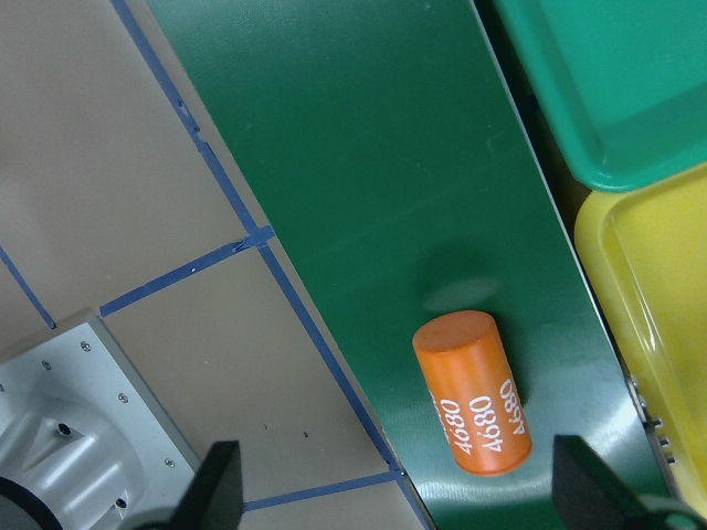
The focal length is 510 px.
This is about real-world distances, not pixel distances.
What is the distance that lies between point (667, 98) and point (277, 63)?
21.4cm

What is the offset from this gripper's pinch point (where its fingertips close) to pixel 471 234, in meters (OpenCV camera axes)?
(0.050, -0.074, 0.115)

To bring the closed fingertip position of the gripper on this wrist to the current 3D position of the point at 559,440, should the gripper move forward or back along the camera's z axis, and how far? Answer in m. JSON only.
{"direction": "back", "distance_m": 0.020}

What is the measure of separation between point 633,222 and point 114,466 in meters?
0.49

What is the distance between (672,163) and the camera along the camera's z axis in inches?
10.64

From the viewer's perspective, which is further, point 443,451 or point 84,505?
point 84,505

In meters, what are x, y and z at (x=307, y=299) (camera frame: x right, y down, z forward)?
(-0.038, 0.027, 0.404)

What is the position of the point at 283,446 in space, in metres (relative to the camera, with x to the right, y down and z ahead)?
(-0.066, 0.166, 0.470)

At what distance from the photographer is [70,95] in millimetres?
390

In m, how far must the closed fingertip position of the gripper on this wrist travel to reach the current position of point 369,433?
0.29

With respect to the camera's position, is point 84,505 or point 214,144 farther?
point 84,505

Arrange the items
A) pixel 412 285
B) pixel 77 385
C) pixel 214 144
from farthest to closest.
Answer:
pixel 77 385 > pixel 214 144 > pixel 412 285

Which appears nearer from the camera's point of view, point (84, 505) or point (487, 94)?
point (487, 94)

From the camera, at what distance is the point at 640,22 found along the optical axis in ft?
0.90

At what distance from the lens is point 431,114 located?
0.843ft

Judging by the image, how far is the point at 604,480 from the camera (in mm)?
118

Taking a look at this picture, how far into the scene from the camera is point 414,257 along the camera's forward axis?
28.8 cm

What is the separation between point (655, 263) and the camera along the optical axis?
32.2 centimetres

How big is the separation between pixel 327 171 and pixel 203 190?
0.15m

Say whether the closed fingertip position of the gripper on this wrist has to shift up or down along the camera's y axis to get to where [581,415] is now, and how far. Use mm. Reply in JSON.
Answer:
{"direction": "down", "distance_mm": 30}

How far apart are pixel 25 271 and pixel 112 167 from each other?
0.510ft

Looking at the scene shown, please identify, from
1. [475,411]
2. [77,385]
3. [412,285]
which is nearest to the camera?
[475,411]

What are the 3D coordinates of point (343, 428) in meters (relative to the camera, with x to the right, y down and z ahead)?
(-0.011, 0.141, 0.443)

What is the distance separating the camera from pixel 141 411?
484mm

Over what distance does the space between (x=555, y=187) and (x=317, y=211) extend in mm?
148

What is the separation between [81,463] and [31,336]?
134 millimetres

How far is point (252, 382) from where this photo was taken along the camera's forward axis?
452 millimetres
